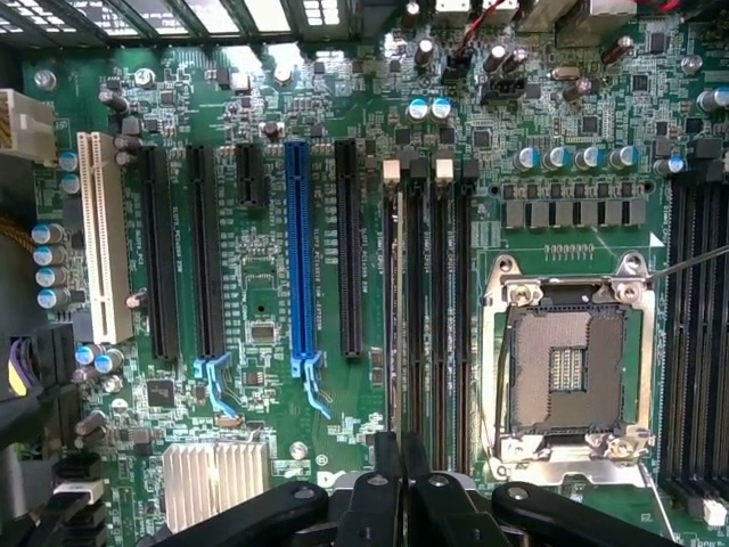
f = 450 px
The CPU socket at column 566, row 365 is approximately 0.078 metres in width.
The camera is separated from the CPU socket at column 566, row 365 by 0.200 metres.
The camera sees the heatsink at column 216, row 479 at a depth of 0.197 metres.
